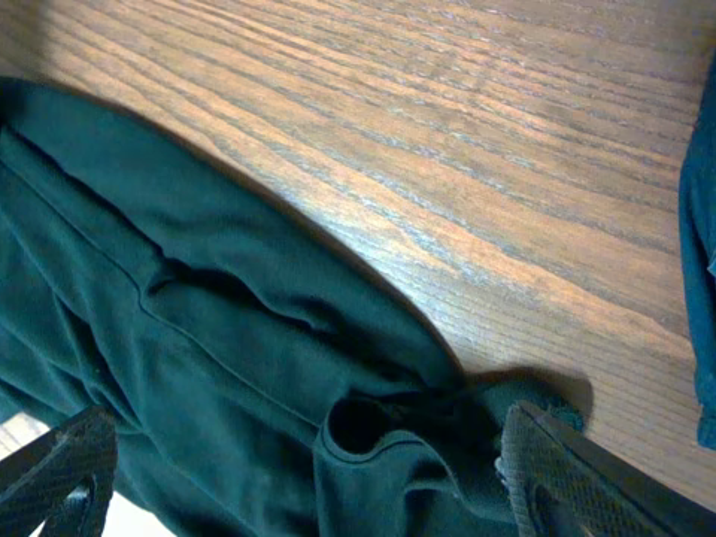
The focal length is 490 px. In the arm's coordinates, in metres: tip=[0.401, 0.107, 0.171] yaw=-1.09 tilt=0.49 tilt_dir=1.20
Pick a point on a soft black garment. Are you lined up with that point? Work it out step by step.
Soft black garment: at (142, 299)
Spot straight below the gripper: (415, 308)
Offset right in the picture: about -0.161 m
Offset up in the picture: about 0.001 m
Picture right, in the arm's axes = (cos(yaw), sin(yaw)) = (cos(-1.09), sin(-1.09)) = (0.462, -0.887)
Picture up, in the arm's axes = (-sin(yaw), cos(yaw)) = (0.887, 0.462)
Move = offset right * picture right + offset up * picture up = -0.161 * (0.462, -0.887) + 0.001 * (0.887, 0.462) = (-0.073, 0.143) m
New position = tip + move = (0.401, 0.107) + (-0.073, 0.143) = (0.328, 0.250) m
Length of the move = sqrt((-0.073)^2 + 0.143^2) = 0.161 m
Lined up (within 0.02 m)? 0.161 >= 0.02, so no
